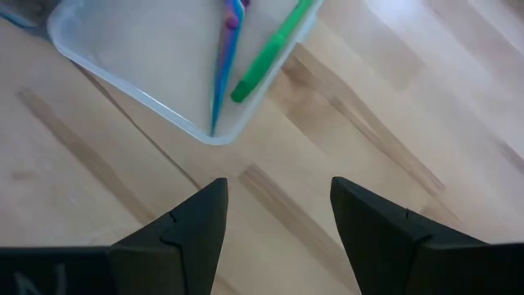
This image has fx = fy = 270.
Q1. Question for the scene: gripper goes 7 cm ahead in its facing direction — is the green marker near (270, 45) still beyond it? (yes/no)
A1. Yes

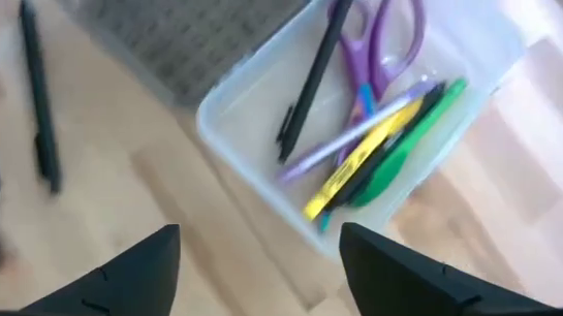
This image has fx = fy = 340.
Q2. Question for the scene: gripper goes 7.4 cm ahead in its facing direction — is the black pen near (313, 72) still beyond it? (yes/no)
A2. Yes

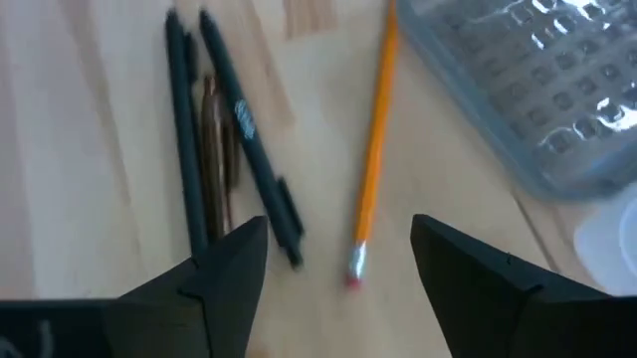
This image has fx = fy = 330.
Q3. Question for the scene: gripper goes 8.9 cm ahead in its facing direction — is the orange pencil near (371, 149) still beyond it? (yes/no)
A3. No

